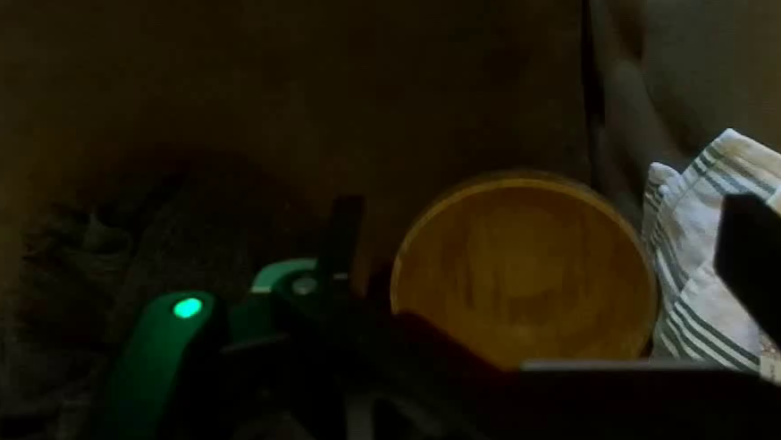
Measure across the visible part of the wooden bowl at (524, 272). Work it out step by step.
Real size ≈ 26.3 cm
Edges: (391, 279), (646, 259)
Size in pixels = √((646 − 391)² + (279 − 259)²) = 256 px
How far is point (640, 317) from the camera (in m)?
0.688
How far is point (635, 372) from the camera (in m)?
0.096
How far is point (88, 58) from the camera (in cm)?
69.9
